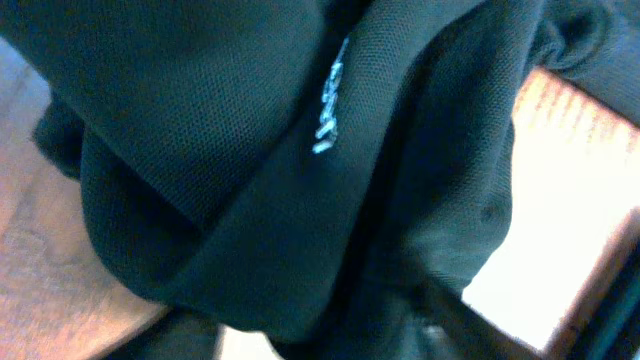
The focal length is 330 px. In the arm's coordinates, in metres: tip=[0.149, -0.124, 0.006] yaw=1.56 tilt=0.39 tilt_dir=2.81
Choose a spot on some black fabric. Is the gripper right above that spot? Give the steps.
Black fabric: at (263, 234)
Where the gripper would land: (316, 297)
Error right in the image ≈ -0.014 m
Error up in the image ≈ 0.023 m
Image right, in the arm's axes = (cos(yaw), sin(yaw)) = (cos(1.56), sin(1.56)) = (0.011, 1.000)
Image up, in the arm's axes = (-sin(yaw), cos(yaw)) = (-1.000, 0.011)
Move = error right × image right + error up × image up = -0.014 × (0.011, 1.000) + 0.023 × (-1.000, 0.011) = (-0.023, -0.014) m
Goal = tip + move = (0.149, -0.124) + (-0.023, -0.014) = (0.126, -0.138) m
Distance to move = √((-0.023)² + (-0.014)²) = 0.027 m
Lined up (within 0.02 m)? 0.027 ≥ 0.02, so no
